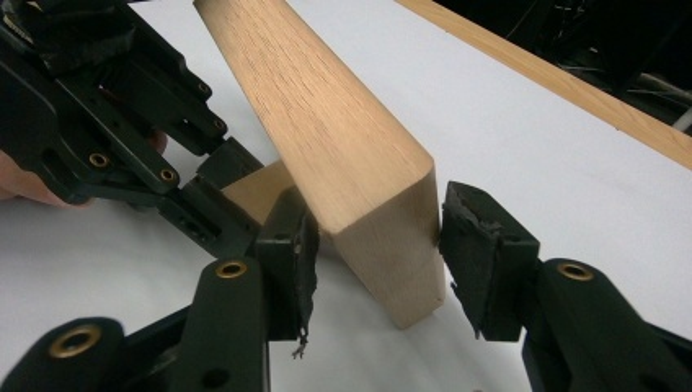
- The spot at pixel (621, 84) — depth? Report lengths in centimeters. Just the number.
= 140.1
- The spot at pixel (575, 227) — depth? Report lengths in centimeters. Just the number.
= 22.6
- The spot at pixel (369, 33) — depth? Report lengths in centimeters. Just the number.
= 37.9
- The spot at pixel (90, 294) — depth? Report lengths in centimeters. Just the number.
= 16.9
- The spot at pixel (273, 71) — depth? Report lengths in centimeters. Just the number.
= 9.6
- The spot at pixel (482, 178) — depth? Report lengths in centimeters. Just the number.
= 24.7
